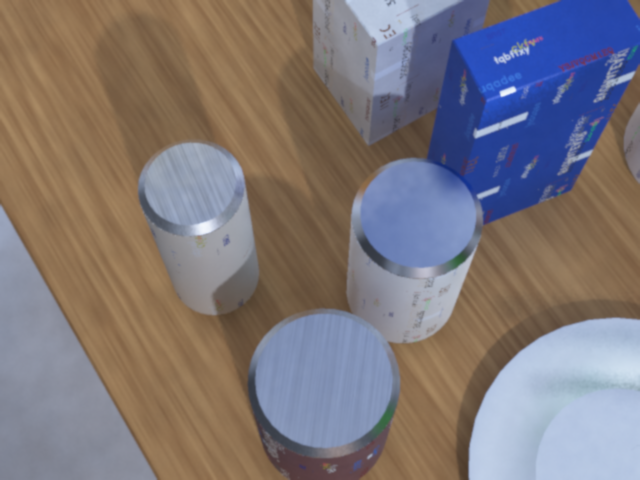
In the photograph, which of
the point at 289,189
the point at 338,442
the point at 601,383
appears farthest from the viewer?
the point at 289,189

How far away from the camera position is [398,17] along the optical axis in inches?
21.92

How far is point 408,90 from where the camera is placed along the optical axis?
2.040 ft

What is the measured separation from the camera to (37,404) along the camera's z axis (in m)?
1.414

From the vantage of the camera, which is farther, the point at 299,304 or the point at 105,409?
the point at 105,409

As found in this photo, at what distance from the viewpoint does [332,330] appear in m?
0.499

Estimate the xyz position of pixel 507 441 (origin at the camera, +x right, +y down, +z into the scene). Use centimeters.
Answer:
(10.6, 11.4, 57.8)

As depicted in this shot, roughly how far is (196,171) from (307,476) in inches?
6.72

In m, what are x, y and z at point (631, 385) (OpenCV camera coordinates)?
(0.182, 0.085, 0.596)

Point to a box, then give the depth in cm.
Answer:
(533, 99), 49.4 cm

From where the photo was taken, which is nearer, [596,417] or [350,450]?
[350,450]

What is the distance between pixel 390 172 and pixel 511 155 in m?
0.075

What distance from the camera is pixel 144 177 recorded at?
50.5cm

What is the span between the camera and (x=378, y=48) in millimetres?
554

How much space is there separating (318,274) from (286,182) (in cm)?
6.6

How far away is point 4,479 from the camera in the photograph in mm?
1375

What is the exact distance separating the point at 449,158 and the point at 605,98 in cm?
8.8

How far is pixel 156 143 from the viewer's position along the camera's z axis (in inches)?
26.05
